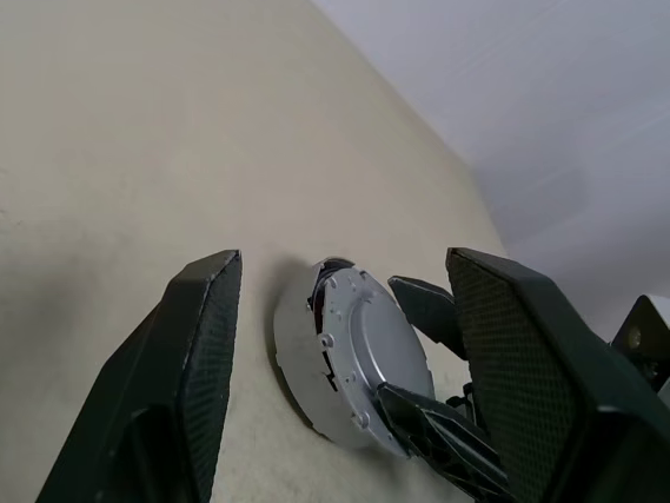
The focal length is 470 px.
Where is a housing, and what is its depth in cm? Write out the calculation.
Location: (299, 350)
Endpoints: (306, 274), (402, 456)
Size in pixels = √((402 - 306)² + (456 - 274)²) = 206 px
Real size ≈ 8.3 cm
Depth = focal length × real size / size in pixels = 470 × 8.3 / 206 = 18.9 cm
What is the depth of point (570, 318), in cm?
6.8
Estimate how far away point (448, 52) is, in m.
0.664
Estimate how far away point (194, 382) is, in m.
0.066
